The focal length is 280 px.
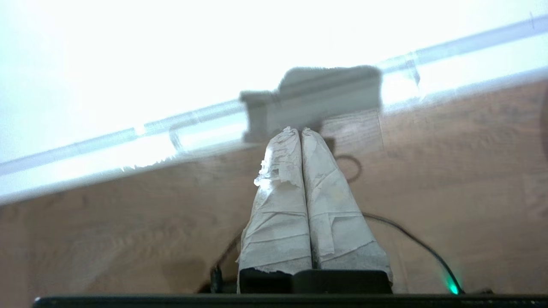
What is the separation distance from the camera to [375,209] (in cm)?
73.1

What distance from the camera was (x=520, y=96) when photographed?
607 mm

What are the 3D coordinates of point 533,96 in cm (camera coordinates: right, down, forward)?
(56.8, -13.1, 60.1)

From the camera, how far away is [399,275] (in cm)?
75.8

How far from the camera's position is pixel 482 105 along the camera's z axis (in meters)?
0.63

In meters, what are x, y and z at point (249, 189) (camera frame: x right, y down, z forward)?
(-0.074, 0.097, 0.793)

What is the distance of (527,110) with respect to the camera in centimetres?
60.9

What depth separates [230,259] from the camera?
2.808ft

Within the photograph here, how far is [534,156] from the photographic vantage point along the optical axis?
623mm

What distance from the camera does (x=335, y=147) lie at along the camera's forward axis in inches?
28.30

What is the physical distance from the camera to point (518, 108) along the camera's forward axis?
2.008 ft
